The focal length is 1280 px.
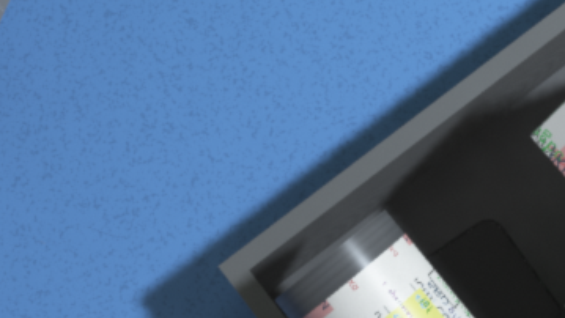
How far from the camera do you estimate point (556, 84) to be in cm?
74.7

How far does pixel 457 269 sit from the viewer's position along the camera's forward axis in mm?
715

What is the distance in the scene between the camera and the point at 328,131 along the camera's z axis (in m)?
0.758

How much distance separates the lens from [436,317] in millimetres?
587

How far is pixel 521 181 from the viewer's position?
2.405 ft
